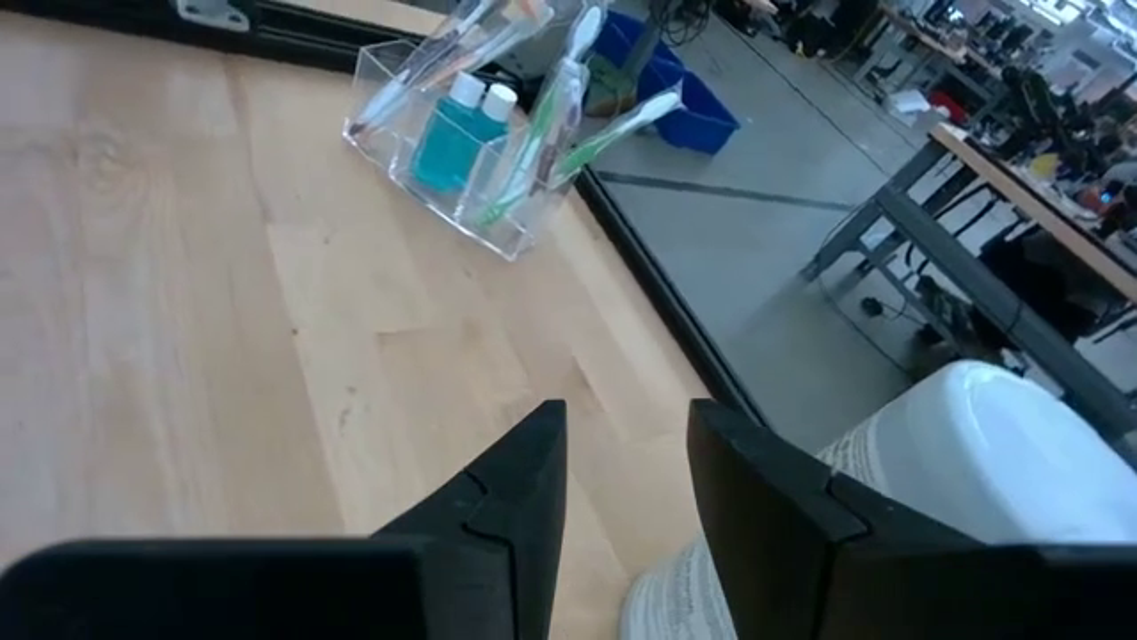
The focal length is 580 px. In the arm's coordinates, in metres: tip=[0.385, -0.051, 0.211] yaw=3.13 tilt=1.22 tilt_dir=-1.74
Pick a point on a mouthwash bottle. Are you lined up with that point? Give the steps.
Mouthwash bottle: at (445, 146)
Going straight down, the gripper lands: below the picture
Error right in the picture ≈ -0.058 m
Error up in the picture ≈ 0.356 m
Picture right, in the arm's axes = (cos(yaw), sin(yaw)) = (cos(3.13), sin(3.13)) = (-1.000, 0.012)
Picture up, in the arm's axes = (-sin(yaw), cos(yaw)) = (-0.012, -1.000)
Move = error right × picture right + error up × picture up = -0.058 × (-1.000, 0.012) + 0.356 × (-0.012, -1.000) = (0.054, -0.357) m
New position = tip + move = (0.385, -0.051) + (0.054, -0.357) = (0.439, -0.408) m
Length of the move = √(0.054² + (-0.357)²) = 0.361 m
Lined up (within 0.02 m)? 0.361 ≥ 0.02, so no
